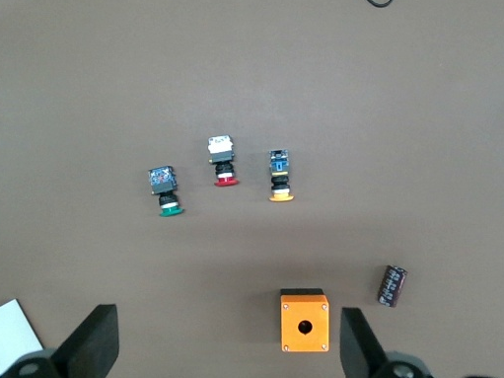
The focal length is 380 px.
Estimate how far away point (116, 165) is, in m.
0.637
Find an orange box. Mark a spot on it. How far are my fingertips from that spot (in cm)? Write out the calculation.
Where the fingertips would meet: at (232, 317), depth ≈ 16.4 cm
Orange box: at (305, 307), depth ≈ 58.1 cm
Forward = object depth - fingertip depth = 58.1 - 16.4 = 41.7 cm
Right of the fingertips ≈ 8.3 cm
Down from the fingertips ≈ 13.7 cm
Straight-line distance = √(forward² + right² + down²) = √(41.7² + 8.3² + 13.7²) = 44.7 cm
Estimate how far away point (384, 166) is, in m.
0.626
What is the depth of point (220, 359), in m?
0.653
